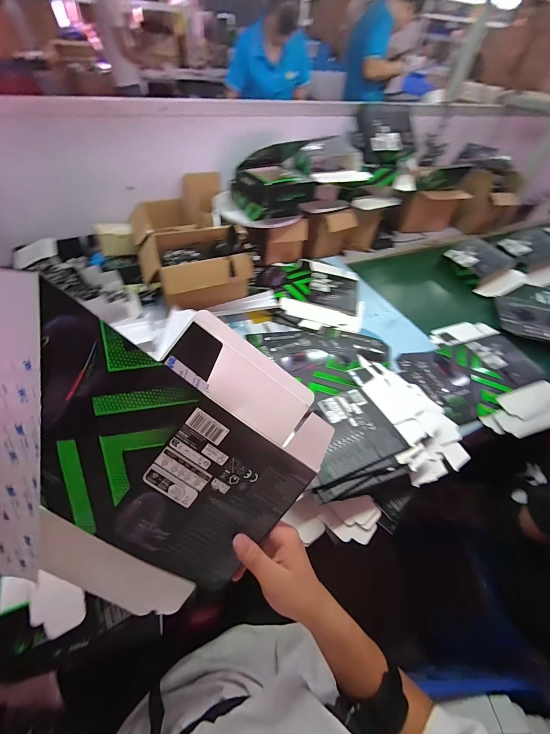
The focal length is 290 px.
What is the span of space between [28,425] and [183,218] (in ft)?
2.836

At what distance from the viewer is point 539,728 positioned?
0.634m

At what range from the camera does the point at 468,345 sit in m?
0.856

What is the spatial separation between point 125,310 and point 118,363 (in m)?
0.557

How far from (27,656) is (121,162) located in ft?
3.789

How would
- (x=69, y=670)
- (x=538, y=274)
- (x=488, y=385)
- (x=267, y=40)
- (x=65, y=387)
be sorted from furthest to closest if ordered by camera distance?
1. (x=267, y=40)
2. (x=538, y=274)
3. (x=488, y=385)
4. (x=69, y=670)
5. (x=65, y=387)

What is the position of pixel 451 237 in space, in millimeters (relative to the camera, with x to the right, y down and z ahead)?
(778, -569, 1317)

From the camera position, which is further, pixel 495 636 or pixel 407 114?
pixel 407 114

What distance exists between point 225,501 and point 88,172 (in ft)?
3.464

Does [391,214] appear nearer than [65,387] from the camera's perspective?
No

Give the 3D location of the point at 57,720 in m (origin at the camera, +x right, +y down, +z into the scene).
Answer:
(-0.557, 0.903, 0.694)

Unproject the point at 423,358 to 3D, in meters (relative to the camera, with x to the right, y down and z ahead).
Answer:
(0.400, -0.021, 0.794)

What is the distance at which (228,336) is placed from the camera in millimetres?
289

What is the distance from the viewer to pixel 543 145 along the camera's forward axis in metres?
1.259

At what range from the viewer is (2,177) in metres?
0.767

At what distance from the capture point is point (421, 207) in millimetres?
1216

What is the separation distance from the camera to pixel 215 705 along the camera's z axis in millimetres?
381

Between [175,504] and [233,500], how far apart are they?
59 mm

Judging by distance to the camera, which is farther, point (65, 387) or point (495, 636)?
point (495, 636)

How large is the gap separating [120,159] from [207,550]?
1.094m

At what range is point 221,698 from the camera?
15.30 inches

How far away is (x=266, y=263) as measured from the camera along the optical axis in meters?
0.996

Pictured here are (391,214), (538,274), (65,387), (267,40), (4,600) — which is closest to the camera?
(65,387)
